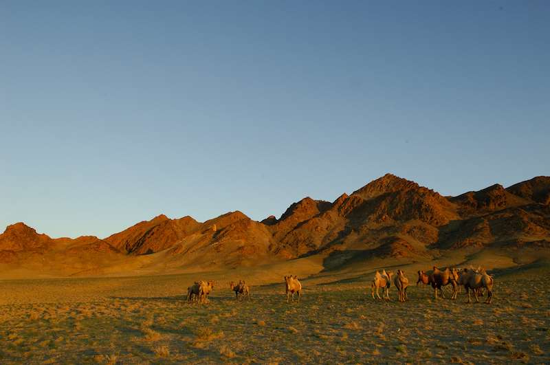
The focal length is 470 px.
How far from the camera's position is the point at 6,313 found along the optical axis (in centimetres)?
2970

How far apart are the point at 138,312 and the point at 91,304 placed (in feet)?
29.1

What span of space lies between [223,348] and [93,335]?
699 cm

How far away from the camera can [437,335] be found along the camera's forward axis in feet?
56.6

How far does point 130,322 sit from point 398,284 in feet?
53.4

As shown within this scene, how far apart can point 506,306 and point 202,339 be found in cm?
1574

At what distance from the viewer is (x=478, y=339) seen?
16.0m

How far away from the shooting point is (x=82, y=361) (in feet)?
49.4

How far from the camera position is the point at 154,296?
45.2m

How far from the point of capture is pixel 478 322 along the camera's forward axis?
19.3 m

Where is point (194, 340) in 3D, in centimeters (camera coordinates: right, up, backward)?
(-304, -596, -1770)

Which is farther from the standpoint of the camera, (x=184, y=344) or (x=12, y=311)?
(x=12, y=311)

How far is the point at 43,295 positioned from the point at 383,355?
163ft

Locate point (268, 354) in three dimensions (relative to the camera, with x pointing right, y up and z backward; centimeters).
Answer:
(-21, -557, -1523)

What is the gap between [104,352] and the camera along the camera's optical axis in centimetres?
1616

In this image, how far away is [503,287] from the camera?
36062 mm

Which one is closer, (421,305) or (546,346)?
(546,346)

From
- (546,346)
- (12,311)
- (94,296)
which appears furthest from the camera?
(94,296)

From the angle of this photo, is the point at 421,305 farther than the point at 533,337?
Yes

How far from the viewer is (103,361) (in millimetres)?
14789

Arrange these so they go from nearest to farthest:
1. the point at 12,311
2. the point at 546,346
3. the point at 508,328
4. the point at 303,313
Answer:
the point at 546,346, the point at 508,328, the point at 303,313, the point at 12,311

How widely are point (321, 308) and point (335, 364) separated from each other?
13805mm

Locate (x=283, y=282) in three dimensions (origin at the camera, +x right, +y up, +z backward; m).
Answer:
(1.40, -16.25, -76.56)
